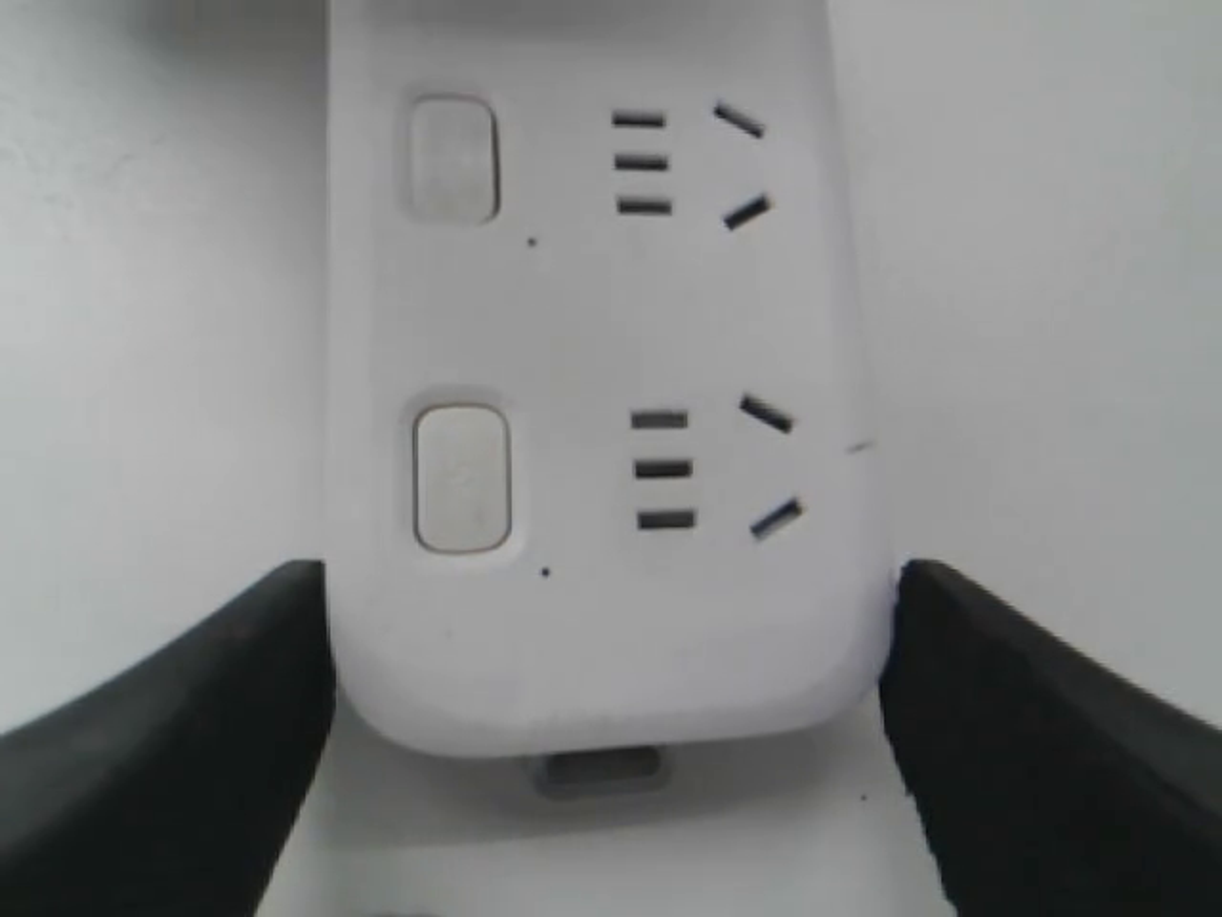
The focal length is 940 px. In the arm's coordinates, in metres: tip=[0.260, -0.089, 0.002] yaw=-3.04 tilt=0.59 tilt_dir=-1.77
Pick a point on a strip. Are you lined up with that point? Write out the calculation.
Strip: pixel (594, 612)
Going straight down, the gripper lands at: (620, 666)
Gap right in the image ≈ -0.005 m
Gap up in the image ≈ 0.008 m
Image right, in the arm's axes = (cos(yaw), sin(yaw)) = (cos(-3.04), sin(-3.04)) = (-0.995, -0.101)
Image up, in the arm's axes = (-sin(yaw), cos(yaw)) = (0.101, -0.995)
Move = gap right × image right + gap up × image up = -0.005 × (-0.995, -0.101) + 0.008 × (0.101, -0.995) = (0.006, -0.007) m
Target = tip + move = (0.260, -0.089) + (0.006, -0.007) = (0.266, -0.096) m
Length of the move = √(0.006² + (-0.007)²) = 0.009 m
Lined up (within 0.02 m)? 0.009 < 0.02, so yes
